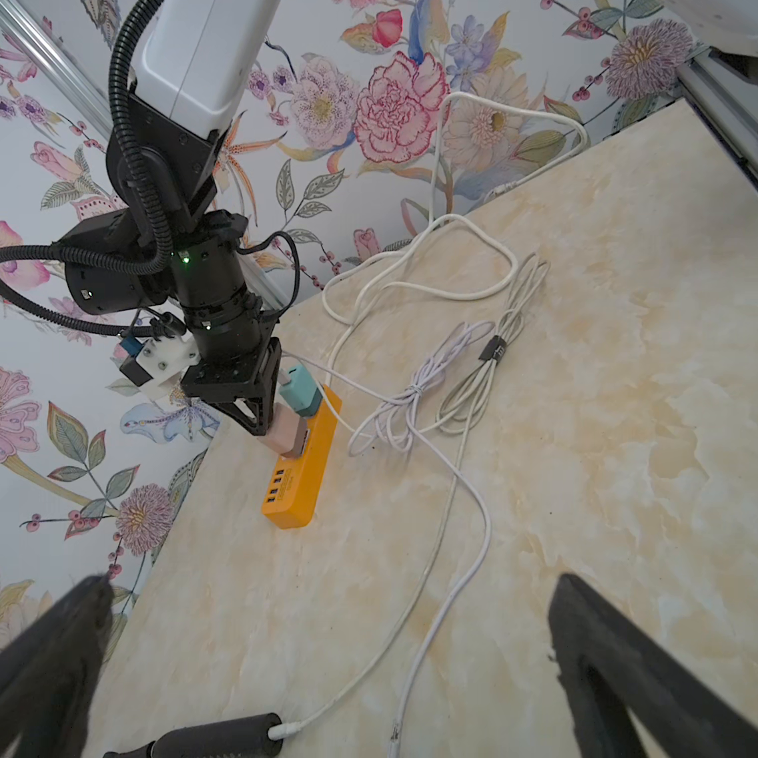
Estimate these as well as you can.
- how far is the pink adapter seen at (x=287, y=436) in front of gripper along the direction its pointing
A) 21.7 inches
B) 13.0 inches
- B
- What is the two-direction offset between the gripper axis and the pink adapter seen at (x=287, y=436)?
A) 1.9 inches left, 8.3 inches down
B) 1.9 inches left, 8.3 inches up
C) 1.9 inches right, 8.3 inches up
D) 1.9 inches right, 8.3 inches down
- A
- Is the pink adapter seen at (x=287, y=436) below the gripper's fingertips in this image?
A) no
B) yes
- A
